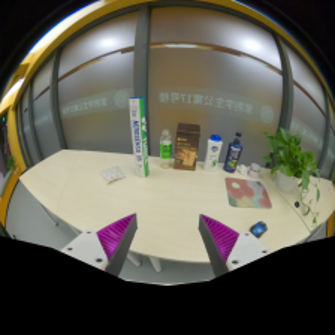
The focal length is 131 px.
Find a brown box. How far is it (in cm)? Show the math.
Pixel: (187, 145)
Edge pixels: (176, 145), (198, 148)
Size in the image = √((198 - 176)² + (148 - 145)²) = 22 px
Actual size ≈ 11.3 cm
Depth = focal length × actual size / size in the image = 131 × 11.3 / 22 = 67.3 cm
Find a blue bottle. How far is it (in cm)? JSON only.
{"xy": [233, 151], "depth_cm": 62.9}
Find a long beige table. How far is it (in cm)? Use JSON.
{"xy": [150, 195], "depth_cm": 56.5}
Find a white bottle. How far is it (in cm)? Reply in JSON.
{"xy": [214, 151], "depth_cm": 64.6}
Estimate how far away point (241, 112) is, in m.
0.676
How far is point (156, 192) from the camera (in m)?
0.581
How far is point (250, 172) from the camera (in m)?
0.656
